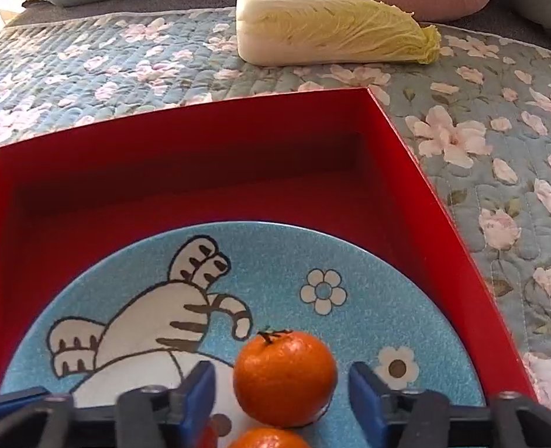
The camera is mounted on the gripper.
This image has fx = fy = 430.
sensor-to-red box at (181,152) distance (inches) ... 10.0
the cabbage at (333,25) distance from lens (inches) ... 14.3
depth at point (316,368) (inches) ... 5.3
